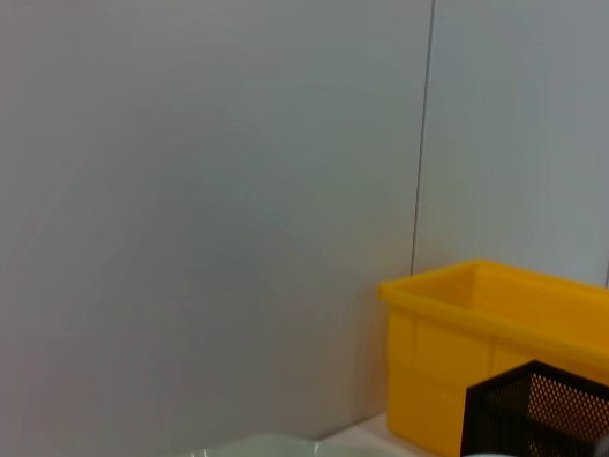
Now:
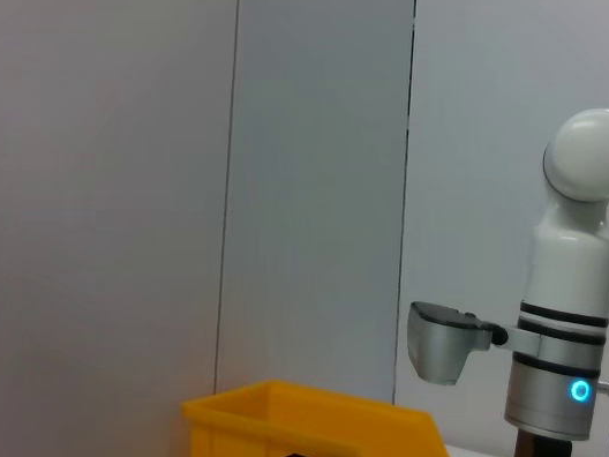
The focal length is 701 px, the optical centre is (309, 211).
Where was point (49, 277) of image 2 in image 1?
[225, 131]
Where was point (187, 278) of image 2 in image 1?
[384, 135]
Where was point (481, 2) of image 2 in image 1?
out of view
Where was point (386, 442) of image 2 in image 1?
out of view
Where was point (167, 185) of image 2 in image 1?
[362, 12]
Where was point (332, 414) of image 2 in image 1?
[561, 304]
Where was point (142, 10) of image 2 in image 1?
out of view
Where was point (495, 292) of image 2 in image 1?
out of view
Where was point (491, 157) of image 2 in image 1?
out of view
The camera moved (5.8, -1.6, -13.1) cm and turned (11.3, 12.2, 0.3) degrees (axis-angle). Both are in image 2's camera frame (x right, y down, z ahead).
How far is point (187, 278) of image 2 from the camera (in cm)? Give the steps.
Same point in image 1: (384, 135)
Lens distortion: small
Without the rotation = (384, 135) rotated by (-11.3, -12.2, -0.3) degrees = (234, 274)
Disparity in x = 234 − 187 = 47 px
Pixels from centre = 234 − 309 = -75 px
Depth = (focal length × move right − pixels from centre × move ahead) ÷ disparity = (701 × 5.8 − (-75) × (-13.1)) ÷ 47 = (4065.8 − 982.5) ÷ 47 = 3083.3 ÷ 47 = 65.6 cm
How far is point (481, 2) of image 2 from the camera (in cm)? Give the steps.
Same point in image 1: out of view, so can't triangulate
Depth by eye ≈ 101.0 cm
